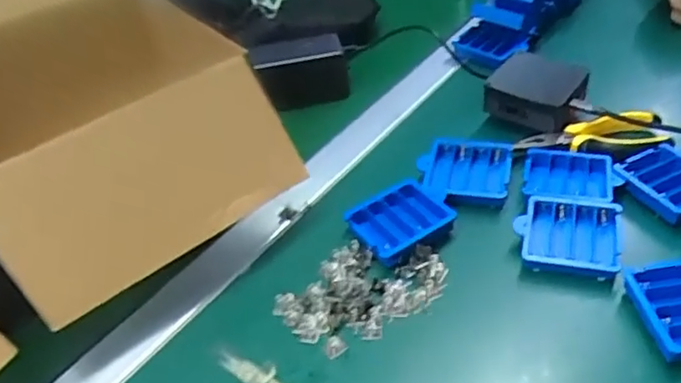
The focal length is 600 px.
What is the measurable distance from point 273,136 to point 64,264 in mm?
165

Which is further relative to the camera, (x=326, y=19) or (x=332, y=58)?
(x=326, y=19)

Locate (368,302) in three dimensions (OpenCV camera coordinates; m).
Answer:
(0.021, 0.080, 0.436)

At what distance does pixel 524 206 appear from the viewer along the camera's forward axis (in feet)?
1.587

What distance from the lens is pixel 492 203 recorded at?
485mm

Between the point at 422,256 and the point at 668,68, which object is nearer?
the point at 422,256

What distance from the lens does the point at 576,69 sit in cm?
55.3

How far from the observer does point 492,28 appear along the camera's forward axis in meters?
0.657

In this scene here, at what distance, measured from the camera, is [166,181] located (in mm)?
437

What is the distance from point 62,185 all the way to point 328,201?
20.6 centimetres

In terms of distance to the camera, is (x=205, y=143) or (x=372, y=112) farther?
(x=372, y=112)

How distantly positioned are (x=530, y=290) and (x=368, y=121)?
269 mm

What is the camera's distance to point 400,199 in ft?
1.642

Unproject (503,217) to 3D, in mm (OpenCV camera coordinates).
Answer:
(133, 21, 480)

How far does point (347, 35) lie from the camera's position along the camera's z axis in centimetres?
69.3

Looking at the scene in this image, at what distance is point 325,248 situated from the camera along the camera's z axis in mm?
479

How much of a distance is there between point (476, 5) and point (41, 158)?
1.554 feet

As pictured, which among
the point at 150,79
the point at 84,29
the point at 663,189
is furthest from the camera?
the point at 150,79

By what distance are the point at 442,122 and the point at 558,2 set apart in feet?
0.815

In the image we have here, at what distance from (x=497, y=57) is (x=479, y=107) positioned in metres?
0.113

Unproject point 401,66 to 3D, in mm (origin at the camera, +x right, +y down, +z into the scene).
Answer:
(67, -138, 661)

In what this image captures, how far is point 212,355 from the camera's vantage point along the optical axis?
43.2 centimetres

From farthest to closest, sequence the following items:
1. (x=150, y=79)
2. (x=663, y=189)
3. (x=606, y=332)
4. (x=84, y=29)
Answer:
(x=150, y=79), (x=84, y=29), (x=663, y=189), (x=606, y=332)
